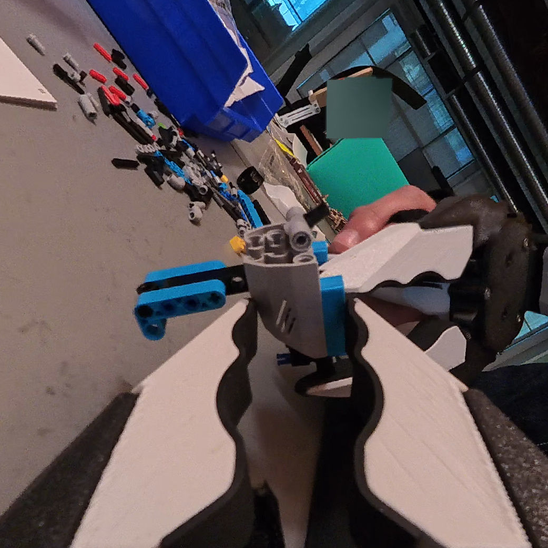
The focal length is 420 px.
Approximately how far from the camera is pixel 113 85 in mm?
419

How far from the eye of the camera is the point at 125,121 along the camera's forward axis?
0.375m

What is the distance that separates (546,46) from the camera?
4.574 meters

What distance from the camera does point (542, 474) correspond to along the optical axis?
6.6cm

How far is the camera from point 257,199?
63.7 cm

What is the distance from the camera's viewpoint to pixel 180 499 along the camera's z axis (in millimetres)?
66

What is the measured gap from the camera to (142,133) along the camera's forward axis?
0.387 m

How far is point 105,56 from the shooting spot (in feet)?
1.457

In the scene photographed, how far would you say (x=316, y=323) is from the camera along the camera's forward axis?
14.4 cm
